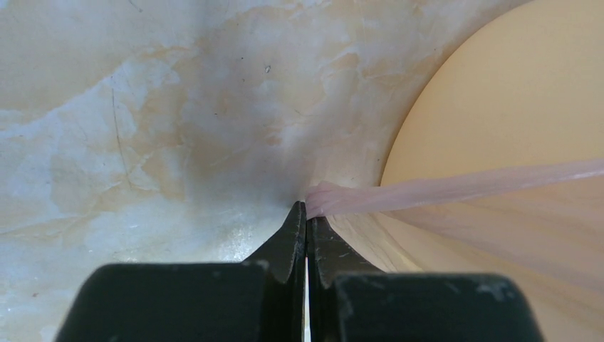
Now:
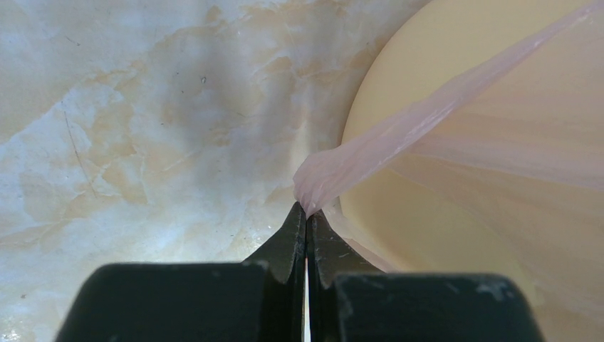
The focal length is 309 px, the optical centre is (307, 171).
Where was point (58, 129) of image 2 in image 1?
[102, 108]
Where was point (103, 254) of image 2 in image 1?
[129, 254]
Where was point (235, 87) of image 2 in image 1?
[298, 81]
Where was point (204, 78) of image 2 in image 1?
[268, 66]
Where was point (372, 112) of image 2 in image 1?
[434, 125]
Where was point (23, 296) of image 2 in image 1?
[34, 295]
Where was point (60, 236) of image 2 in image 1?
[86, 230]
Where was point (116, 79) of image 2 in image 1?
[175, 57]
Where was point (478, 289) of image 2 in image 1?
on the gripper
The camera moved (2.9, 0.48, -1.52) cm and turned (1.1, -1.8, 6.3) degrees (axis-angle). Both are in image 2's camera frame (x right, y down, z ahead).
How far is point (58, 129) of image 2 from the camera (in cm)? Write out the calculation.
In image 1: (102, 108)
Lens distortion: small
Corrected for the turn = (102, 108) rotated by (-1.1, 1.8, -6.3) degrees = (111, 137)
Disparity in x = 111 - 58 = 53 px
Pixels from centre = 111 - 307 = -196 px
Depth = (focal length · move right - pixels from centre · move ahead) / disparity = (309 · 2.9 - (-196) · (-1.52)) / 53 = (896.1 - 297.92) / 53 = 598.18 / 53 = 11.3 cm
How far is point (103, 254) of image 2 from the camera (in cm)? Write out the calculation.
In image 1: (129, 254)
Lens distortion: small
Corrected for the turn = (129, 254) rotated by (-1.1, 1.8, -6.3) degrees = (151, 277)
Disparity in x = 151 - 103 = 48 px
Pixels from centre = 151 - 307 = -156 px
Depth = (focal length · move right - pixels from centre · move ahead) / disparity = (309 · 2.9 - (-156) · (-1.52)) / 48 = (896.1 - 237.12) / 48 = 658.98 / 48 = 13.7 cm
